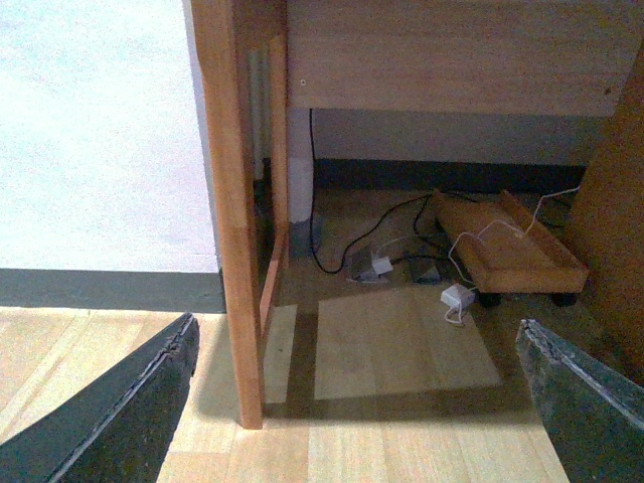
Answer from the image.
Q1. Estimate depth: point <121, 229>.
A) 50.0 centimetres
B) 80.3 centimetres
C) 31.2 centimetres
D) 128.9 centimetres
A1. B

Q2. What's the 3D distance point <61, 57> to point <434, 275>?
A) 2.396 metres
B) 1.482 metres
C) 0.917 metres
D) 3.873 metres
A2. C

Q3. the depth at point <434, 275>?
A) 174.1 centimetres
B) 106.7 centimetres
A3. B

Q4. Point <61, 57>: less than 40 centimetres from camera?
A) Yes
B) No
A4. B

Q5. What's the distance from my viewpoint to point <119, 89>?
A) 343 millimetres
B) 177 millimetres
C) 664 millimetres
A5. C

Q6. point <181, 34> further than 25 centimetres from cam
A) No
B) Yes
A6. B

